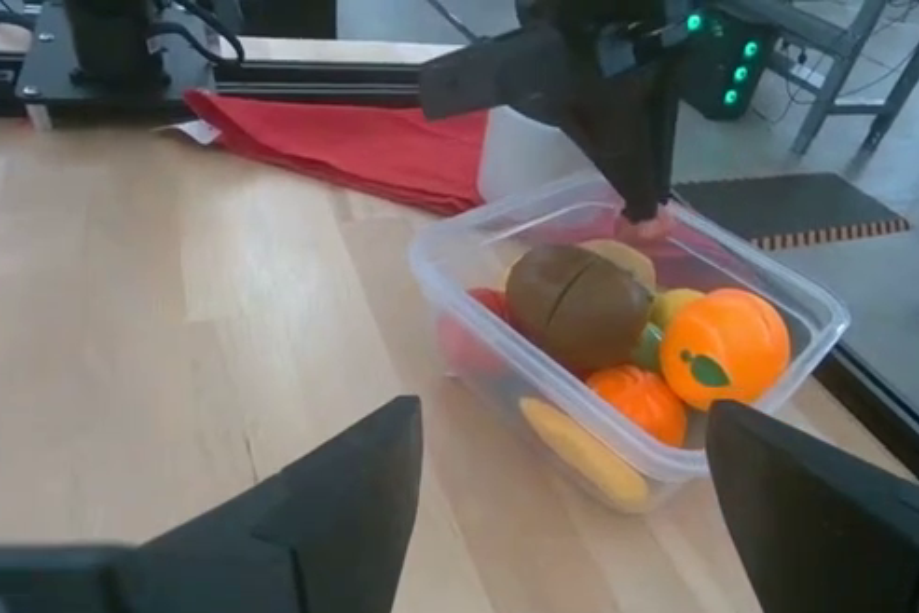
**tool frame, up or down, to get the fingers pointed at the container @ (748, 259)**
Down

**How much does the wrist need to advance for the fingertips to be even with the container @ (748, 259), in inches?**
Around 9.1 in

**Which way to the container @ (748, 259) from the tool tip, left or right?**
Right

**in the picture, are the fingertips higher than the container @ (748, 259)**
No

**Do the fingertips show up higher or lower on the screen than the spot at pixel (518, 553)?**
Higher

